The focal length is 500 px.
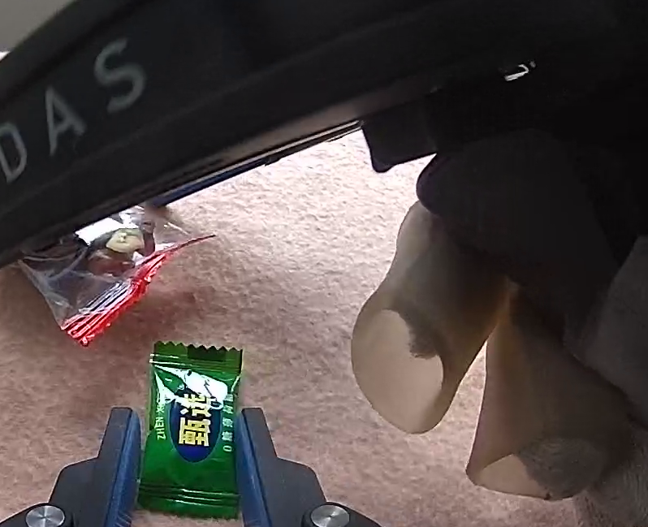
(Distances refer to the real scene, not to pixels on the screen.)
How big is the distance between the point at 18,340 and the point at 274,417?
75 mm

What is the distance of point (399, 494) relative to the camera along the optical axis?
12.6cm

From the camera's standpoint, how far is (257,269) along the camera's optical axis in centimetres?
16.3

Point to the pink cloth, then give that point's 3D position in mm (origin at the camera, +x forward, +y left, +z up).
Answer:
(319, 259), at (175, 2, 1)

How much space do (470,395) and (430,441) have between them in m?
0.03

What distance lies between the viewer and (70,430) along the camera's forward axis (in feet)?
0.36

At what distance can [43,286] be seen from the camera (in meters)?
0.12

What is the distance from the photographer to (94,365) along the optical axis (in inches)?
4.82

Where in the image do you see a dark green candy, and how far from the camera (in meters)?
(193, 446), 0.110 meters

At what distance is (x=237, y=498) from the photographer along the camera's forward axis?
10.8cm

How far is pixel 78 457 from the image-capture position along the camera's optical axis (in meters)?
0.10

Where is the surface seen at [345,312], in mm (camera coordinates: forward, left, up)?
(164, -7, -16)

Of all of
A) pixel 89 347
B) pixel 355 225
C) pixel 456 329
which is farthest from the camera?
pixel 355 225

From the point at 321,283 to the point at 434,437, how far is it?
0.06 meters

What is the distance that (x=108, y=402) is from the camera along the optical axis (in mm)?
117

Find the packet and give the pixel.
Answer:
(116, 283)

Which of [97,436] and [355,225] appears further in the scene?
[355,225]

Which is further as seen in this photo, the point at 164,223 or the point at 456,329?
the point at 164,223

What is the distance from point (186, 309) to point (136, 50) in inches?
4.40

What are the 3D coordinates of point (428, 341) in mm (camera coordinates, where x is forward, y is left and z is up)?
(75, -16, -11)
